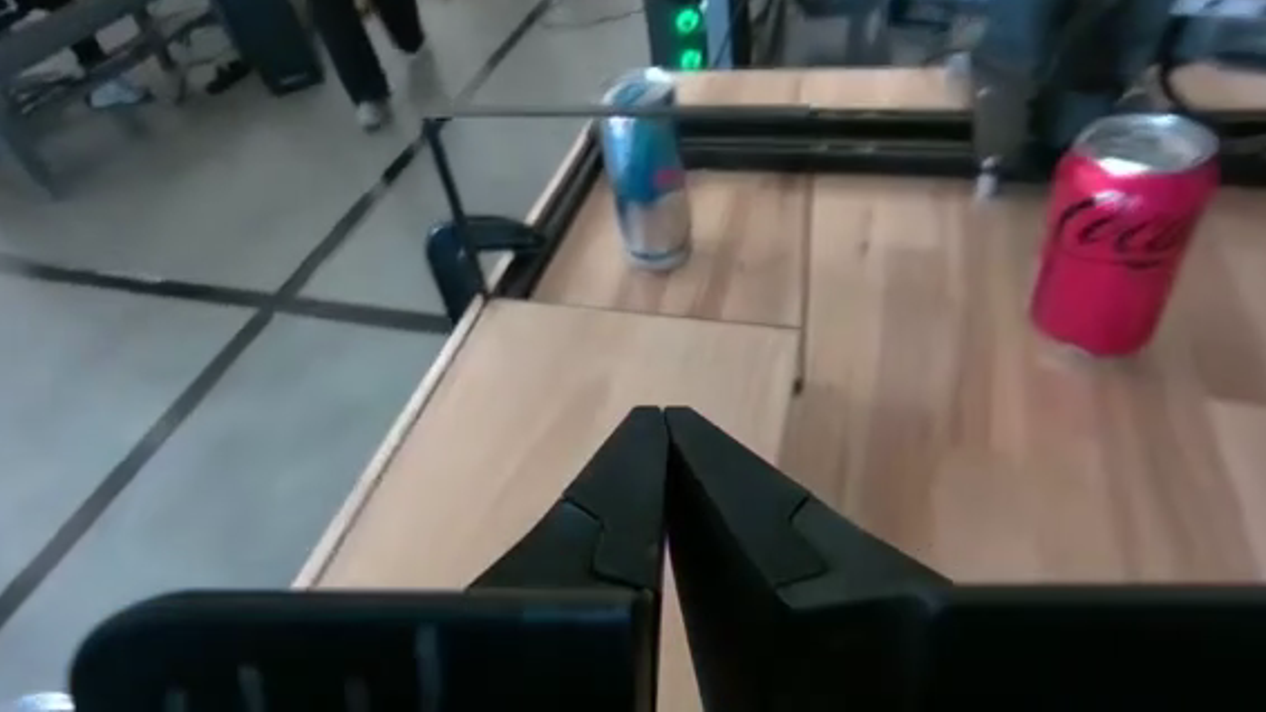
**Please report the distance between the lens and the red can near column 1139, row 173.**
About 13.2 inches

